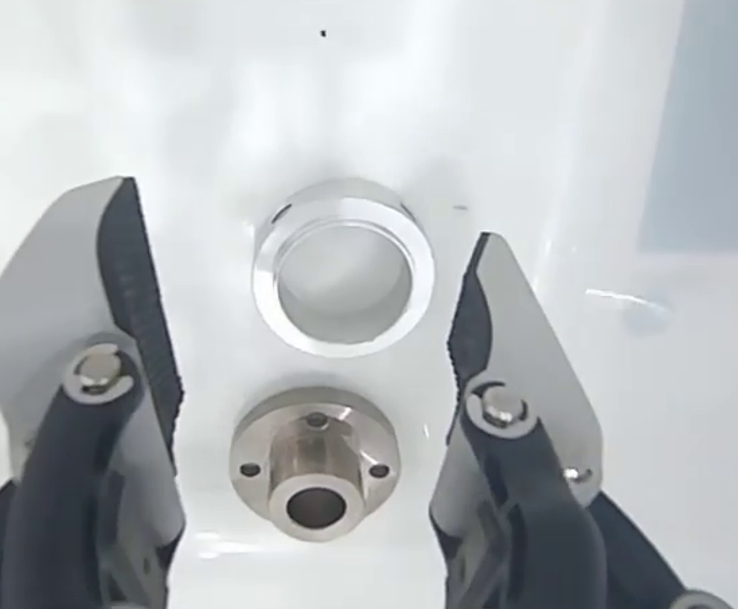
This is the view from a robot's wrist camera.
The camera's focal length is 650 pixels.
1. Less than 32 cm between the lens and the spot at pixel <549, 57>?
Yes.
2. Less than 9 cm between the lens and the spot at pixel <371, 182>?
No.
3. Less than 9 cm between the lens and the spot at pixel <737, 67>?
No.
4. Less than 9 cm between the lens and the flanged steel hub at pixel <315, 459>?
No.
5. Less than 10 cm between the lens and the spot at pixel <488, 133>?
No.
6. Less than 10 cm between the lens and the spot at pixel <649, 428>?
No.
